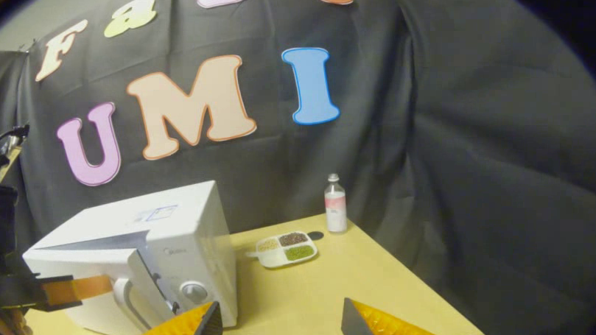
- pixel (x=249, y=154) range from camera (centimeters): 67.3
- est. distance pixel (x=249, y=154) to pixel (x=218, y=122) (centimeters): 14.1
- far object pixel (x=264, y=326) vs pixel (x=184, y=156): pixel (x=184, y=156)
- pixel (x=218, y=122) distance from viewpoint (centimeters): 63.3
- pixel (x=342, y=57) or pixel (x=190, y=74) in front: pixel (x=190, y=74)
- pixel (x=99, y=194) depth from viewpoint (centimeters): 55.2
